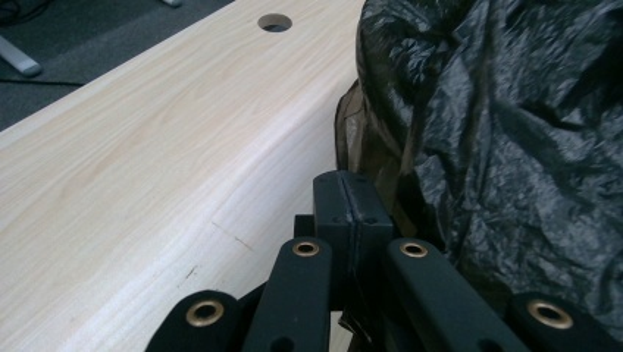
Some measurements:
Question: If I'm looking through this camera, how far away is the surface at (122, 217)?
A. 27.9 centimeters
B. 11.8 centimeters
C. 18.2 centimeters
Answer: A

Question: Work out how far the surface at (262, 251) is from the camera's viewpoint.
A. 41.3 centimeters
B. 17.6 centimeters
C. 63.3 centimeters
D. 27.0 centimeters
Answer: D

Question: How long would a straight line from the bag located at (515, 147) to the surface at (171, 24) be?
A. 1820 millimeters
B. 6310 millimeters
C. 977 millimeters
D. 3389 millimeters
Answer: A

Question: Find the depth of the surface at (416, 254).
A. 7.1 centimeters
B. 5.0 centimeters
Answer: A

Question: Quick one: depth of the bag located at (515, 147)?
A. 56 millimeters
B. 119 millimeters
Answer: B

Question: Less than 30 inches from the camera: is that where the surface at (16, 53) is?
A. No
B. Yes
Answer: A

